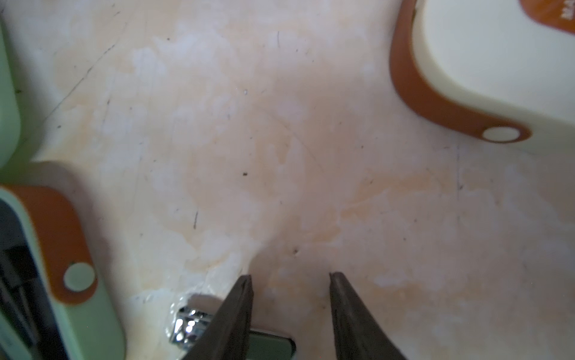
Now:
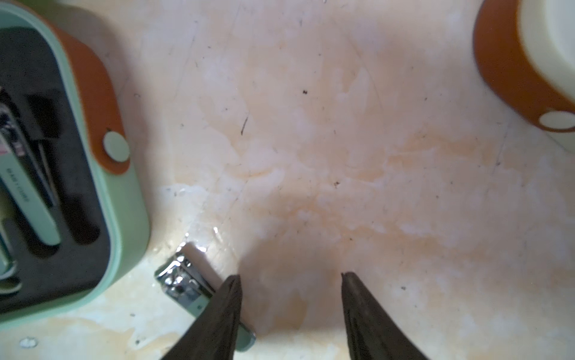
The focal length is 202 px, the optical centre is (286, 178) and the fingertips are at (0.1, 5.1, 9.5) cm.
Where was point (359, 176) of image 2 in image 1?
[316, 239]
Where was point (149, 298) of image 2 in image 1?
out of view
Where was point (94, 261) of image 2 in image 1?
out of view
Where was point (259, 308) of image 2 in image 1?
out of view
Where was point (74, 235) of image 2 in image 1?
out of view
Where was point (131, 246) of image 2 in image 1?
out of view
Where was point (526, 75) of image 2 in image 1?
[444, 104]
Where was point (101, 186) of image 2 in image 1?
[63, 322]
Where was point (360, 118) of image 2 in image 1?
[302, 183]
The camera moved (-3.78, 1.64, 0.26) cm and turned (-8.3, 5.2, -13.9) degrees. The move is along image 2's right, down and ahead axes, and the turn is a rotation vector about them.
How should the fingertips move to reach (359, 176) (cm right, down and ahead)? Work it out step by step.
Match in image 1: (316, 239)
Lens distortion: small
Corrected for the turn = (316, 239) rotated by (8.3, -5.2, 13.9) degrees = (285, 211)
Shift in x = 285 - 359 = -74 px
Pixels from centre = 285 - 286 = -1 px
Depth = (focal length * move right - pixels from centre * move ahead) / shift = (202 * (-3.78) - (-1) * 0.26) / (-74) = (-763.56 - (-0.26)) / (-74) = -763.3 / (-74) = 10.3 cm
Right of the camera = (x - centre x) * depth / focal length = (359 - 286) * 10.3 / 202 = 3.7 cm
Down from the camera = (y - centre y) * depth / focal length = (176 - 178) * 10.3 / 202 = -0.1 cm
Offset = (right, down, depth) - fingertips = (3.7, -0.1, 10.3) - (0.1, 5.1, 9.5) = (3.6, -5.2, 0.8) cm
If I closed now, would that point be between the fingertips? no
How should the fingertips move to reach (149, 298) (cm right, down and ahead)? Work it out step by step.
Match in image 1: out of view, so can't triangulate
Estimated depth: about 9.9 cm
Right of the camera: about -6.8 cm
Down from the camera: about 5.5 cm
Offset = (right, down, depth) - fingertips = (-6.8, 5.5, 9.9) - (0.1, 5.1, 9.5) = (-6.9, 0.4, 0.4) cm
If I closed now, would that point be between the fingertips? no
